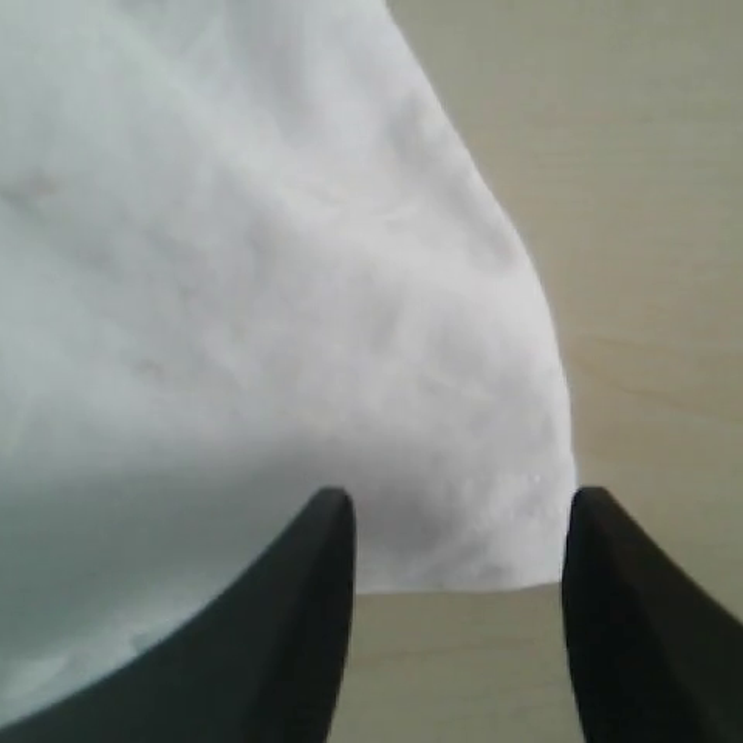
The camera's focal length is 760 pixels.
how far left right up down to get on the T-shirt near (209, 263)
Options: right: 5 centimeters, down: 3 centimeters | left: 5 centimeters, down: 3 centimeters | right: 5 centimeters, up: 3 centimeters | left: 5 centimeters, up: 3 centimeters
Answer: left: 5 centimeters, up: 3 centimeters
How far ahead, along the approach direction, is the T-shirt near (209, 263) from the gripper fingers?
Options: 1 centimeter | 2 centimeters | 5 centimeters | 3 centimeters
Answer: 5 centimeters
